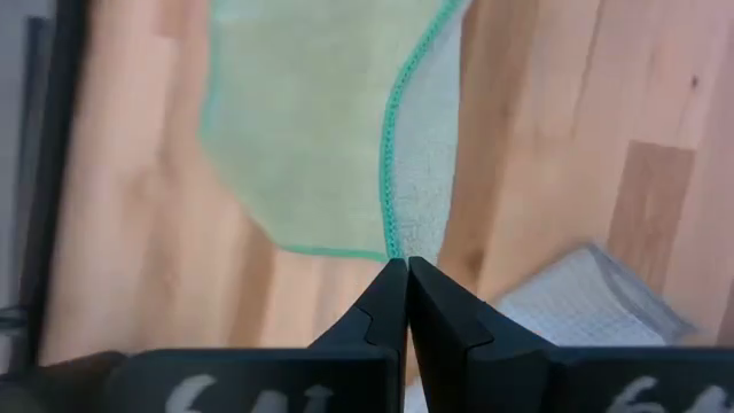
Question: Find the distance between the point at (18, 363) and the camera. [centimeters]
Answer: about 35.7cm

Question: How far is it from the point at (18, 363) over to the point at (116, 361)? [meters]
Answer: about 0.105m

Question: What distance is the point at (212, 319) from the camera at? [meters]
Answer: about 0.341m

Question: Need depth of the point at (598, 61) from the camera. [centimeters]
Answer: about 28.3cm

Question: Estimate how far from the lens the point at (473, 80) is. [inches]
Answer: about 11.7in

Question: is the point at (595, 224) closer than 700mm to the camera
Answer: yes

